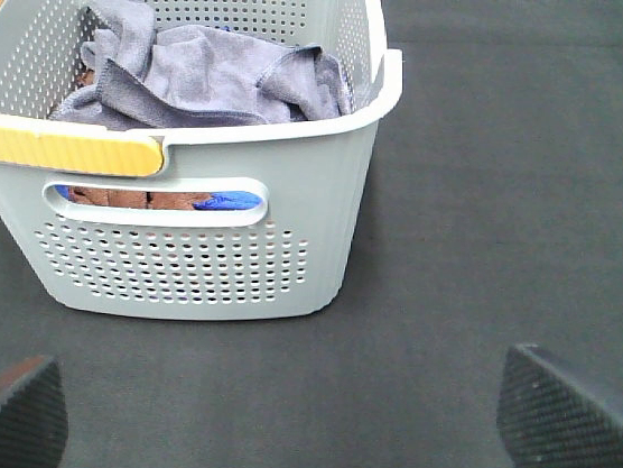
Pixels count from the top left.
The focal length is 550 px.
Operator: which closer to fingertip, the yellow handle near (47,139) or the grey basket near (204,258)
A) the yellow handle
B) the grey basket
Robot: A)
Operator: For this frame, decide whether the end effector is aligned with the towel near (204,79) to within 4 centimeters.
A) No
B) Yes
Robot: A)
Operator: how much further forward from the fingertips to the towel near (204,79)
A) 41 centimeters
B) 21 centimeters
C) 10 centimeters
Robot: A)
